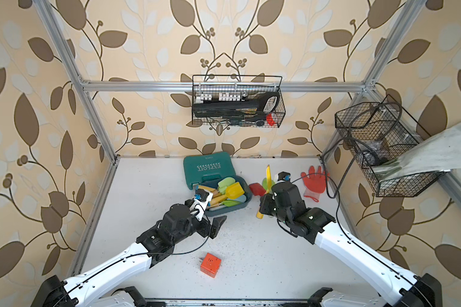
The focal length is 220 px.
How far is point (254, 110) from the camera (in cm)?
84.3
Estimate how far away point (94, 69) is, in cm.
90.1
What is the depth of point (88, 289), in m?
0.439
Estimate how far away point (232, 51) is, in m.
0.845
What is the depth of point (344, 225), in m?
0.972
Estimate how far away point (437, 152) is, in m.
0.602
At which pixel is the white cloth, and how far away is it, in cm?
(458, 147), 58.2 cm
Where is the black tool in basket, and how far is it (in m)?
(258, 106), 0.821 m
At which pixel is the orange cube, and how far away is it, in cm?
(210, 265), 80.8 cm
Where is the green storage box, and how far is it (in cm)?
(203, 169), 110.8 cm
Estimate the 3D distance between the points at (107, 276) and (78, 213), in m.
0.604
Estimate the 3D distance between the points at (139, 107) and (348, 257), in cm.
97.0
